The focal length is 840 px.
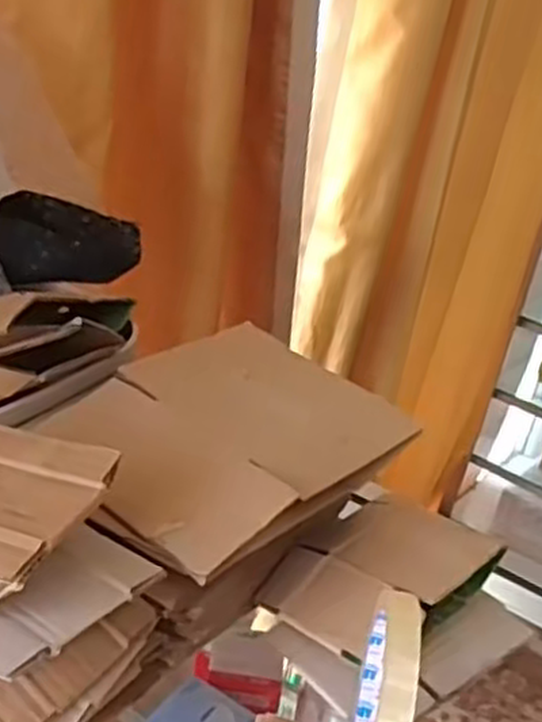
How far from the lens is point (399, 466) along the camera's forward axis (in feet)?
5.763

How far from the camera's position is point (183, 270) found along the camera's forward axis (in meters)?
0.968

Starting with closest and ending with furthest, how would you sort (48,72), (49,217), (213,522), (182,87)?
(213,522) < (49,217) < (48,72) < (182,87)

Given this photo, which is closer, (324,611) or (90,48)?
(324,611)

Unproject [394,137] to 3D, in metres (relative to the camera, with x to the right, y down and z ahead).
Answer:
(0.162, -0.292, 1.171)

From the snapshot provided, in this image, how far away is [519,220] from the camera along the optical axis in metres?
1.617

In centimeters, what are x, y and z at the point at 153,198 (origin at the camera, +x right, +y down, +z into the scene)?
(-13.1, -17.5, 93.8)

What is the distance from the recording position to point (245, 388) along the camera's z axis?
542 mm

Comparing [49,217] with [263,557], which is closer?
[263,557]

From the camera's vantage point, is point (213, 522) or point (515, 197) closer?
point (213, 522)

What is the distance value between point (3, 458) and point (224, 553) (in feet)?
0.411

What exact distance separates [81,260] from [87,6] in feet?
0.847

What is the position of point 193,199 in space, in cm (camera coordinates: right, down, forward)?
(-8.7, -17.2, 93.8)

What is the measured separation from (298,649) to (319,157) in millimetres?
858

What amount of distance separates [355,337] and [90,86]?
623mm

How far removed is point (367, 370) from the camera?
55.91 inches

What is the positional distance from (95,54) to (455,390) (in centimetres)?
112.5

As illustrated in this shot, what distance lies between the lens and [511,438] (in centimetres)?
234.5

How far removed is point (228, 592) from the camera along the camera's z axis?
0.483 metres

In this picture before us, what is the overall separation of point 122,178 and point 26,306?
44.8cm

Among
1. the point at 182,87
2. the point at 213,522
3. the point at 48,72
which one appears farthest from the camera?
the point at 182,87

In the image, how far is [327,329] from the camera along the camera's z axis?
1312 mm

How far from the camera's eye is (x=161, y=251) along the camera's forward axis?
37.61 inches
